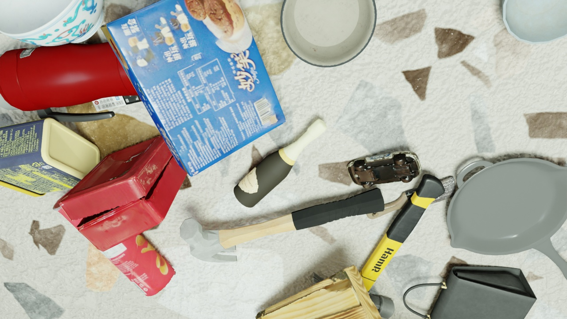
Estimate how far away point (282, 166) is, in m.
0.61
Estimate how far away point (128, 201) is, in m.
0.56
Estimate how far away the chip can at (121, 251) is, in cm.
71.2
